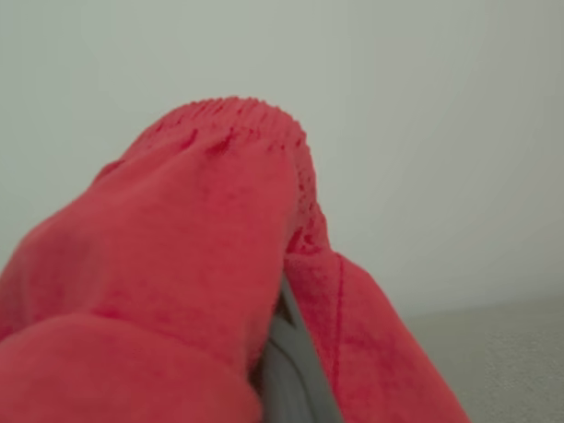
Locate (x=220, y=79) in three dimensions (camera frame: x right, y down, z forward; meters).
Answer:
(-0.080, -0.169, 0.579)

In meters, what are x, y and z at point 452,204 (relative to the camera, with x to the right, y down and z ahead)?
(0.241, -0.010, 0.666)

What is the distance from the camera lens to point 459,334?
48.3 cm

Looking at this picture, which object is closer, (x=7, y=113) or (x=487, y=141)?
(x=7, y=113)

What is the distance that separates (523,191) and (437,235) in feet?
0.457

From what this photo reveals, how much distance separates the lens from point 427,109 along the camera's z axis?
2.063 ft

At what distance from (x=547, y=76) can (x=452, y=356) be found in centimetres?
42.9

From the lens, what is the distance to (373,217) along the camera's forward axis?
654 mm

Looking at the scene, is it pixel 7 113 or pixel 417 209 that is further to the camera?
pixel 417 209

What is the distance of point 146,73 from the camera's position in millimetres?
562

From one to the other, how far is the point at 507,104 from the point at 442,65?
109 millimetres

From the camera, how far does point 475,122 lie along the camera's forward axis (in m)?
0.643

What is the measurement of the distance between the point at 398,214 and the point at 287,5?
1.042ft

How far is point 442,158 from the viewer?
2.125ft

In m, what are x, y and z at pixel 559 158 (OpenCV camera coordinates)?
(0.395, -0.076, 0.672)

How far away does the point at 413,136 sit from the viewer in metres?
0.635

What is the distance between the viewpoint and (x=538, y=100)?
0.649 meters

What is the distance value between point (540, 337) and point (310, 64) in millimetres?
406

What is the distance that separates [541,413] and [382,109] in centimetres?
40.2

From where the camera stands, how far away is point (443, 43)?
0.613 meters
